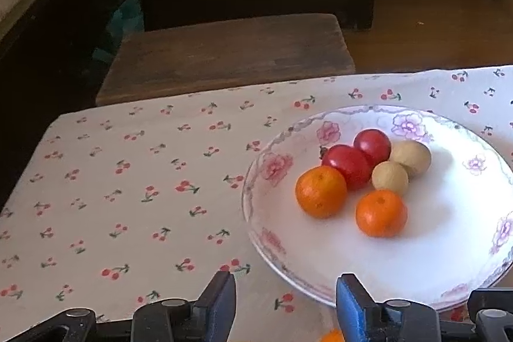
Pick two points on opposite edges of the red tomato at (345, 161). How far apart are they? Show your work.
Real size: about 3.5 cm
Opposite edges: (331, 147), (367, 182)
Apparent size = sqrt((367 - 331)^2 + (182 - 147)^2) = 50 px
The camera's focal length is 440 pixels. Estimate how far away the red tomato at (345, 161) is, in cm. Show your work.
Distance from the camera = focal length * real size / apparent size = 440 * 3.5 / 50 = 30.8 cm
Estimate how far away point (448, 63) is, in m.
0.92
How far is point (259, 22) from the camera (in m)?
0.53
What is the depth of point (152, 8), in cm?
90.8
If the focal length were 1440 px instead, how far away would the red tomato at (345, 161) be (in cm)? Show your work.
Distance from the camera = focal length * real size / apparent size = 1440 * 3.5 / 50 = 100.8 cm
